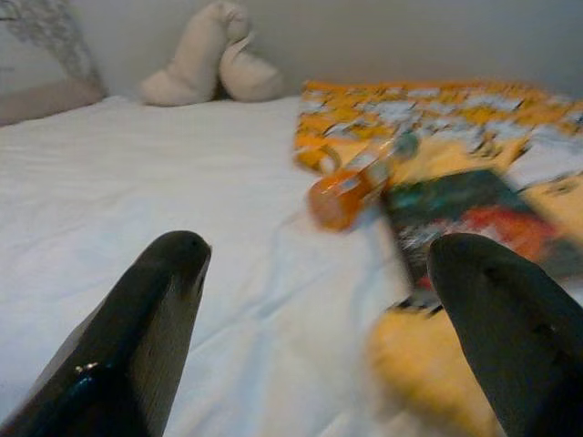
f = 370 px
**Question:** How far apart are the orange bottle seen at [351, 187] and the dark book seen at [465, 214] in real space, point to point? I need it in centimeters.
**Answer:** Around 10.9 centimeters.

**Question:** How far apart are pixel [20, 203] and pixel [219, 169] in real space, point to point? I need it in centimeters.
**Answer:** Around 26.7 centimeters.

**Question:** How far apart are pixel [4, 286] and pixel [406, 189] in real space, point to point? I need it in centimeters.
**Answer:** Around 40.2 centimeters.

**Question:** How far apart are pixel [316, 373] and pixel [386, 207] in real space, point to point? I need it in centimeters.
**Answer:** Around 20.4 centimeters.

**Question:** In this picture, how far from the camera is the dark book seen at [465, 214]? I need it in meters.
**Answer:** Around 0.342 meters.

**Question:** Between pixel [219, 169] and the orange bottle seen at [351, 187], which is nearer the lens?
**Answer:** The orange bottle seen at [351, 187].

